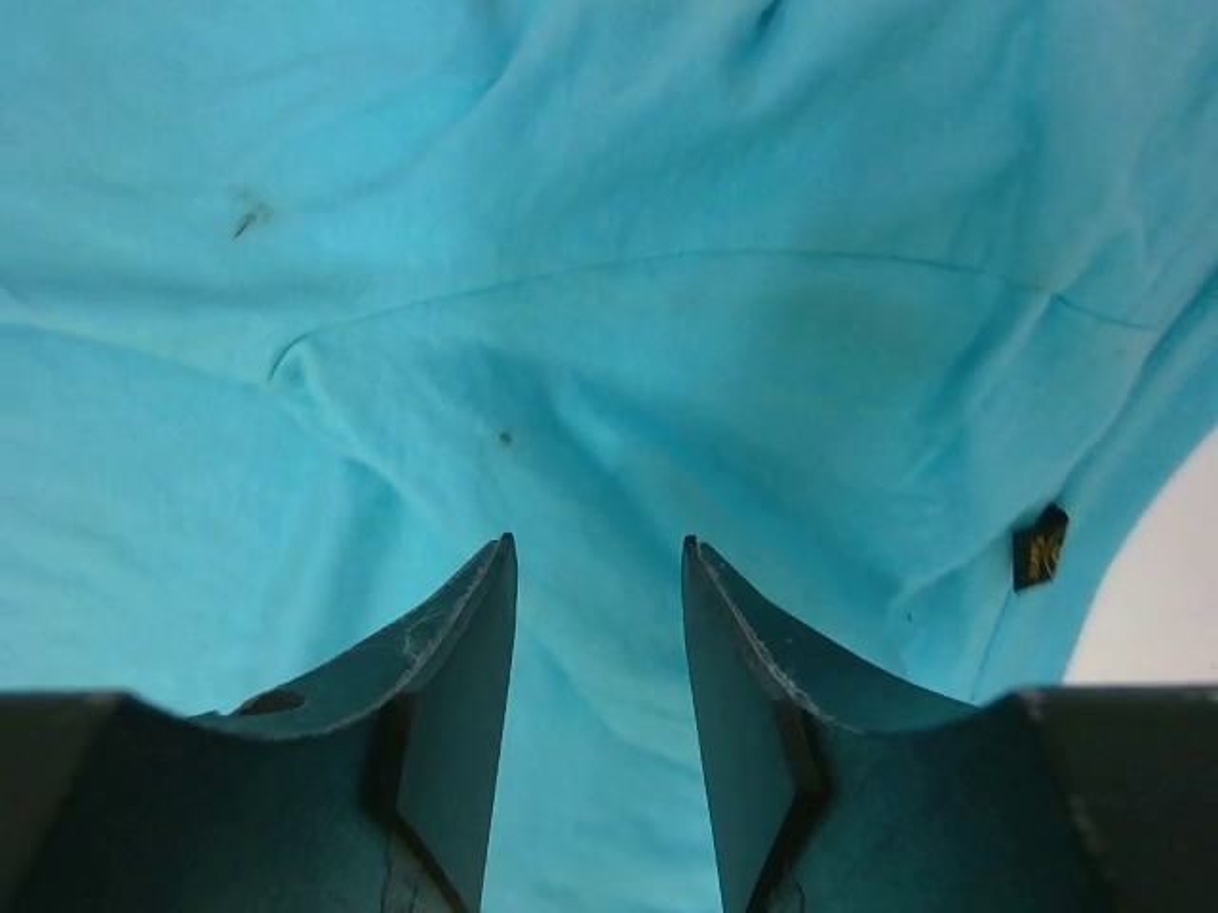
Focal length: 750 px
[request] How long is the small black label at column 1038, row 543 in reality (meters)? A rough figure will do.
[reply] Approx. 0.02 m.
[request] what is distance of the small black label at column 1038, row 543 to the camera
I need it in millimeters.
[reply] Approx. 175 mm.
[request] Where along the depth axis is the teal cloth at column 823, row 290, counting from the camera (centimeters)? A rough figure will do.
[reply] Approx. 16 cm.
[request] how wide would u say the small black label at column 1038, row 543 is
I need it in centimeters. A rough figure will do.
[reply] Approx. 1 cm.
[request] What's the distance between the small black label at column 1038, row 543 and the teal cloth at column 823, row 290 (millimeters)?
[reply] Approx. 80 mm.
